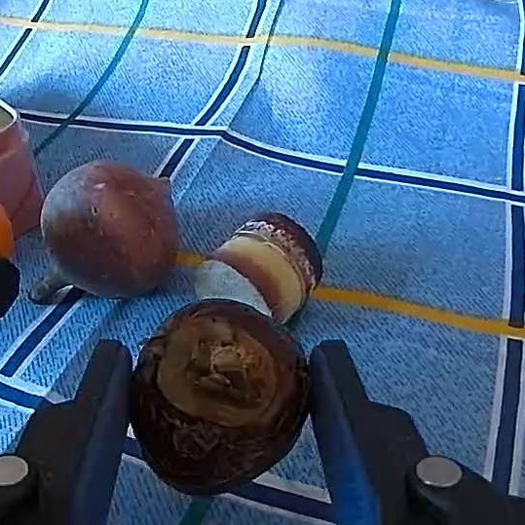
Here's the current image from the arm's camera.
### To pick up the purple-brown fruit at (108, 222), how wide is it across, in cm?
4.5 centimetres

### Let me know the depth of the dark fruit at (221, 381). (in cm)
10.8 centimetres

